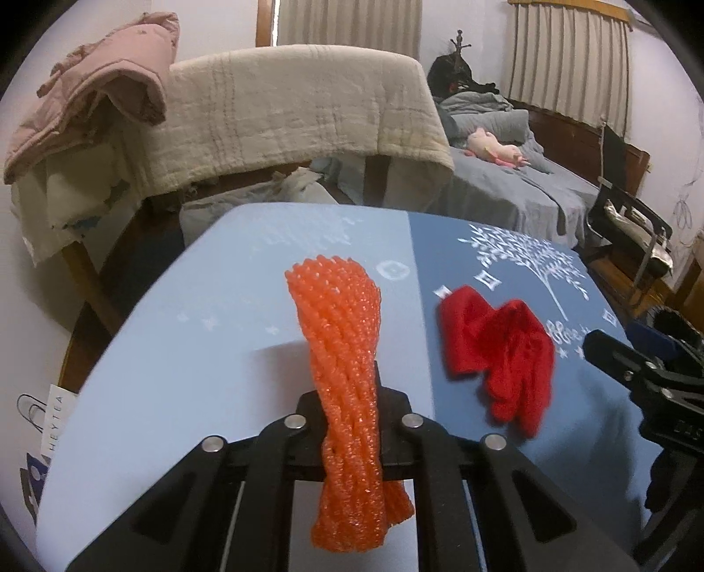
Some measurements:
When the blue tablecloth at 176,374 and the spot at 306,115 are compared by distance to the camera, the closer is the blue tablecloth at 176,374.
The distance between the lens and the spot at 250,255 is 11.0 in.
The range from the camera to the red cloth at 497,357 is 6.9 in.
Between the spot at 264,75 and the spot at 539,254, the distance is 22.4 in.
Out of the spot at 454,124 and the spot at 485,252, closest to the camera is the spot at 485,252.
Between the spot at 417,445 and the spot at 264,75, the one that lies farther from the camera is the spot at 264,75.
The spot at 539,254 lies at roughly 12.5 in from the camera.
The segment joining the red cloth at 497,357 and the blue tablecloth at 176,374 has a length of 9.4 in.
